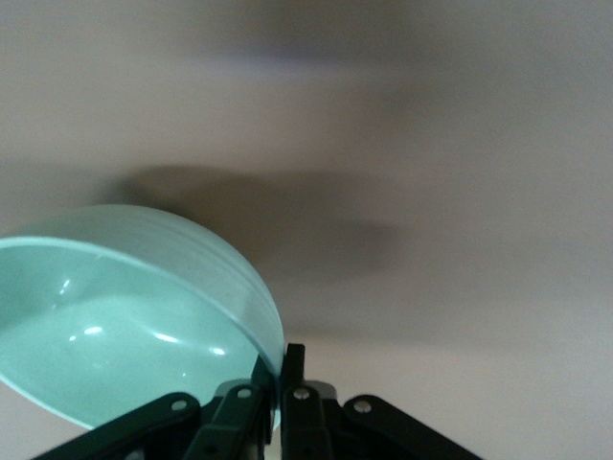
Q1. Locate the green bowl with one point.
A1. x=125, y=316

